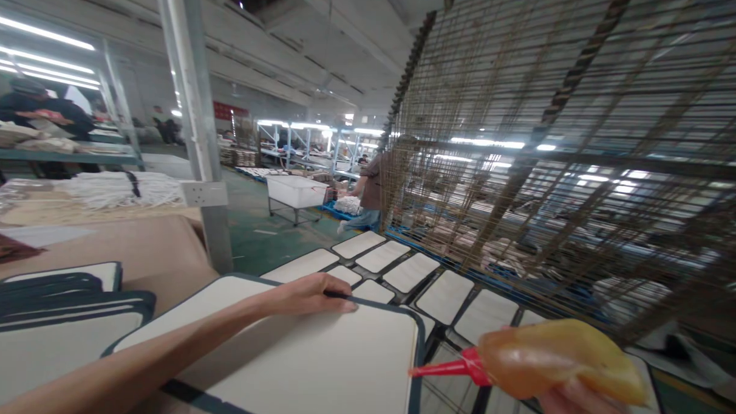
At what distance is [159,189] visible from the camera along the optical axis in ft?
4.118

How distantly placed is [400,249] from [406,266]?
161 millimetres

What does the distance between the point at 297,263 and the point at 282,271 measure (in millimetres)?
72

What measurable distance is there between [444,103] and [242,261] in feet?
6.395

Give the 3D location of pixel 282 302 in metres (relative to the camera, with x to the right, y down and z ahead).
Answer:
(-0.094, 0.139, 0.208)

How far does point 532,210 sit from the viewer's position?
288.6 centimetres

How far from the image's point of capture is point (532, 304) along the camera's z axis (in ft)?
2.278

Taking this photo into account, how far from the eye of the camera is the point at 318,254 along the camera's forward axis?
930 millimetres

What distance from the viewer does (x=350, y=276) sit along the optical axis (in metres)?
0.783

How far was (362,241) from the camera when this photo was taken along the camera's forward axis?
105.3 cm

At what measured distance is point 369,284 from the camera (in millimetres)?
761

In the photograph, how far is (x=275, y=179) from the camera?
245.5 cm

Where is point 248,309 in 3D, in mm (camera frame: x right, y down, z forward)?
(-122, 139, 195)

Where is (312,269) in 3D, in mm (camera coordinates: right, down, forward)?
(-238, 357, 824)

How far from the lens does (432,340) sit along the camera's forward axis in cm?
52.6
